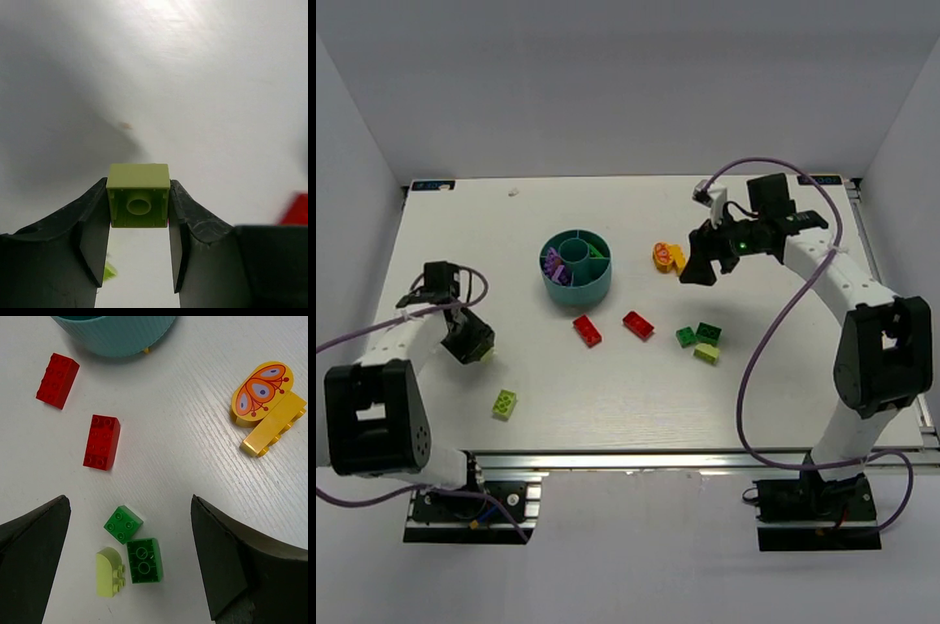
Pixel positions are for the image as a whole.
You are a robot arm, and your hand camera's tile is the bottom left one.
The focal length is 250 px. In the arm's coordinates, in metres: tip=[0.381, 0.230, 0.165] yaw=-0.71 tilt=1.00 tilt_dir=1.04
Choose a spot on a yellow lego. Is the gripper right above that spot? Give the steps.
Yellow lego: at (274, 425)
Spot straight below the gripper: (169, 498)
Error right in the picture ~ 0.106 m
Error up in the picture ~ 0.070 m
Picture right, in the arm's axes = (cos(yaw), sin(yaw)) = (cos(-0.71), sin(-0.71)) = (0.758, -0.652)
Picture up, in the arm's axes = (-sin(yaw), cos(yaw)) = (0.652, 0.758)
Move = error right * picture right + error up * picture up = 0.106 * (0.758, -0.652) + 0.070 * (0.652, 0.758) = (0.126, -0.016) m
Target = tip + move = (0.381, 0.230) + (0.126, -0.016) = (0.507, 0.214) m
Distance to move = sqrt(0.126**2 + (-0.016)**2) = 0.127 m
Lined up (within 0.02 m)? 0.127 >= 0.02, so no
